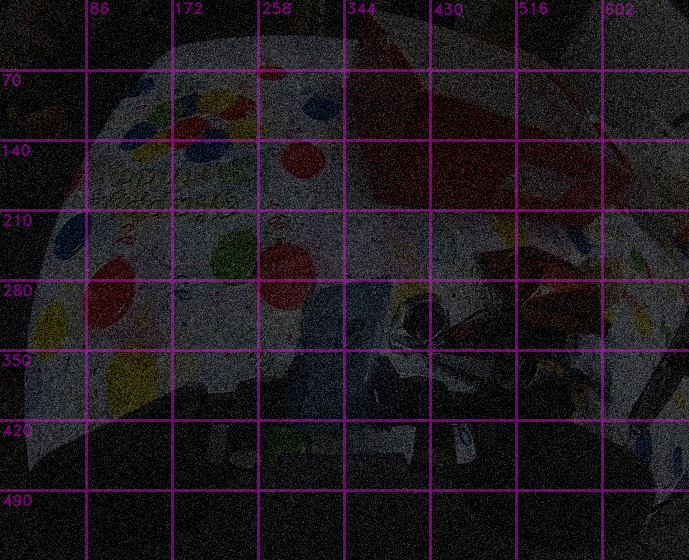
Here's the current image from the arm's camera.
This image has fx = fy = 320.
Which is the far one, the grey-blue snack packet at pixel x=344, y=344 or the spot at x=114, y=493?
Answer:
Comparing the spot at x=114, y=493 and the grey-blue snack packet at pixel x=344, y=344, the more distant object is the grey-blue snack packet at pixel x=344, y=344.
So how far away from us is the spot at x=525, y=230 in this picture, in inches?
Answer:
From where the picture was taken, the spot at x=525, y=230 is about 11.0 inches away.
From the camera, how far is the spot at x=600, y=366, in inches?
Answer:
The camera is separated from the spot at x=600, y=366 by 7.4 inches.
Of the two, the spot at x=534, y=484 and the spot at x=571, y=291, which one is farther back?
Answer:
Measured from the camera, the farther of the spot at x=534, y=484 and the spot at x=571, y=291 is the spot at x=571, y=291.
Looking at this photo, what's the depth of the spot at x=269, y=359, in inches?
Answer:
By my estimate, the spot at x=269, y=359 is 7.2 inches from the camera.
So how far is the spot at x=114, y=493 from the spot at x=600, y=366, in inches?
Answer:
The segment joining the spot at x=114, y=493 and the spot at x=600, y=366 has a length of 11.4 inches.
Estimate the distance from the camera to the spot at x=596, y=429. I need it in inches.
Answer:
The distance between the camera and the spot at x=596, y=429 comes out to 7.6 inches.
